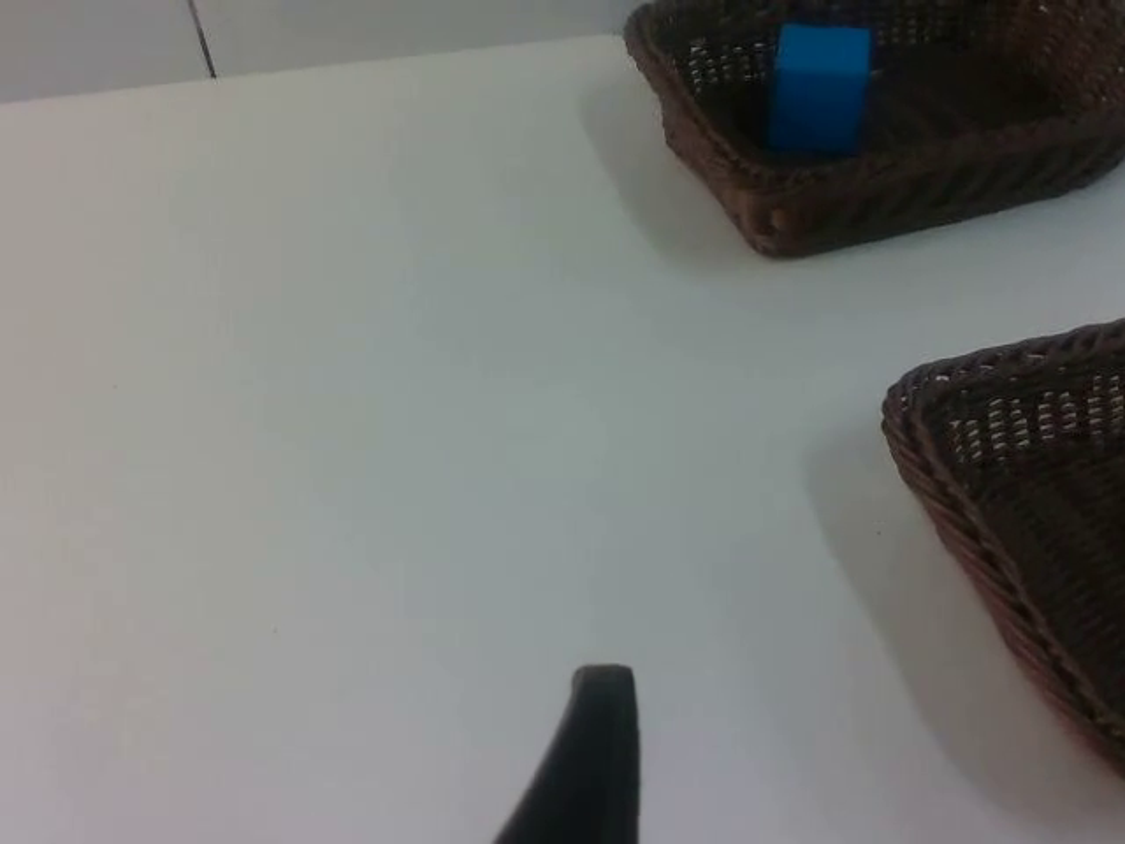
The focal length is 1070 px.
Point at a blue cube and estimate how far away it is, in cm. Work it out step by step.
Position in the image: (821, 69)
Opposite edges: (775, 84), (866, 94)
Size in pixels = √((866 − 775)² + (94 − 84)²) = 92 px
True size ≈ 5.0 cm
Depth = focal length × true size / size in pixels = 1070 × 5.0 / 92 = 58.2 cm
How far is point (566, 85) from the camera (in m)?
0.71
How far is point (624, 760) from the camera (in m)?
0.10
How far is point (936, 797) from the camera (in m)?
0.40
